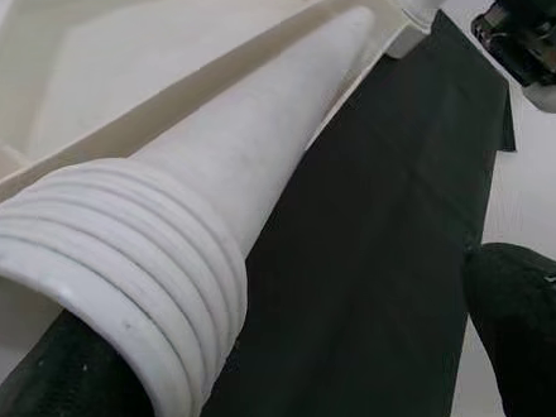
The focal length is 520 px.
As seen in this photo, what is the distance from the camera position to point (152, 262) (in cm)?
6.7

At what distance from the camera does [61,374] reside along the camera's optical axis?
6.1 centimetres

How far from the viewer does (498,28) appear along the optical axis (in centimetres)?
18.2

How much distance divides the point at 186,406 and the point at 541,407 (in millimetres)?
50

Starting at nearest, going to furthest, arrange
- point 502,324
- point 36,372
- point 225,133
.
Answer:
point 36,372, point 502,324, point 225,133

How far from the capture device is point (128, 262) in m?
0.066

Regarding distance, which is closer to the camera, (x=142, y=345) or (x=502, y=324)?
(x=142, y=345)

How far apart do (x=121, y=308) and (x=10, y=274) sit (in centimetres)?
1.5

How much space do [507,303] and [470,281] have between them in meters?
0.016

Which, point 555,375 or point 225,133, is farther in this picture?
point 225,133

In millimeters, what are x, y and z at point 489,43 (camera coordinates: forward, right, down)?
(187, 78, -61)

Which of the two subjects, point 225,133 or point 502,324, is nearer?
point 502,324

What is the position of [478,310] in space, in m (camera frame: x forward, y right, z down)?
(0.092, 0.037, 0.019)

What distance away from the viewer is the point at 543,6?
0.509 ft

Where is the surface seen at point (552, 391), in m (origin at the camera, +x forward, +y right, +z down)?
(0.069, 0.038, 0.025)

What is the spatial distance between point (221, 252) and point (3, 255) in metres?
0.029

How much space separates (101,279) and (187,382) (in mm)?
17

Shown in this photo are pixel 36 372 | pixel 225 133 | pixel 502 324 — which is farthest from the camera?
pixel 225 133

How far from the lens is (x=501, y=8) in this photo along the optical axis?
172mm

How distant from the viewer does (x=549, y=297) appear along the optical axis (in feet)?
0.239

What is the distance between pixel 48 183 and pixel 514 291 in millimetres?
74

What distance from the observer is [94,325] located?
0.061 meters

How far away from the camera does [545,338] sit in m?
0.070
